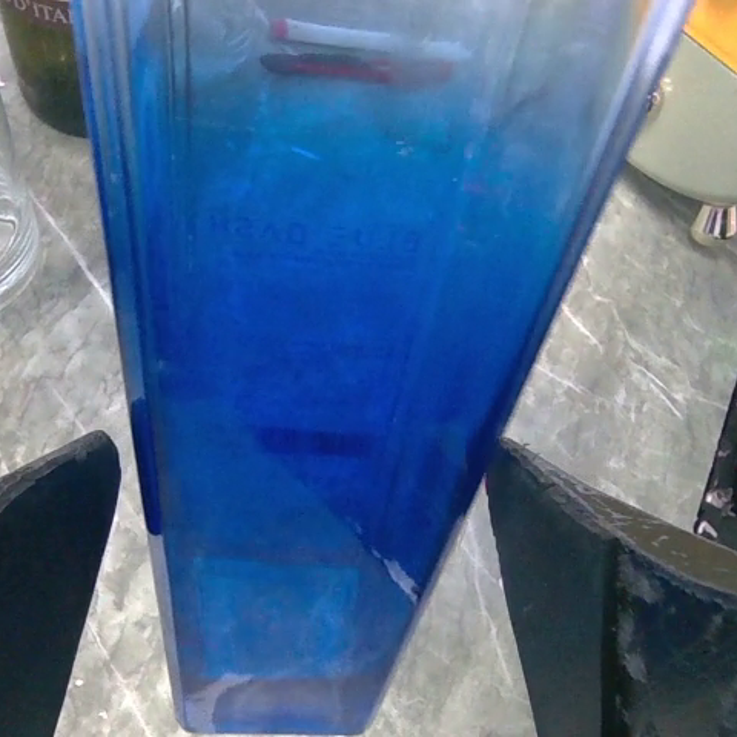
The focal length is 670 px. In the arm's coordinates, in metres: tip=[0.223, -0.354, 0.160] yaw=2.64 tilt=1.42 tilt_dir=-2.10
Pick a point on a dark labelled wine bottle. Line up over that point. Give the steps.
Dark labelled wine bottle: pixel (45, 49)
Going straight down, the gripper lands at: (299, 450)
Error right in the picture ≈ -0.118 m
Error up in the picture ≈ 0.233 m
Picture right, in the arm's axes = (cos(yaw), sin(yaw)) = (cos(2.64), sin(2.64)) = (-0.877, 0.481)
Picture up, in the arm's axes = (-sin(yaw), cos(yaw)) = (-0.481, -0.877)
Move = error right · picture right + error up · picture up = -0.118 · (-0.877, 0.481) + 0.233 · (-0.481, -0.877) = (-0.009, -0.261) m
Goal = tip + move = (0.223, -0.354) + (-0.009, -0.261) = (0.214, -0.615) m
Distance to move = √((-0.009)² + (-0.261)²) = 0.261 m
Lined up before moving (within 0.02 m)? 0.261 ≥ 0.02, so no
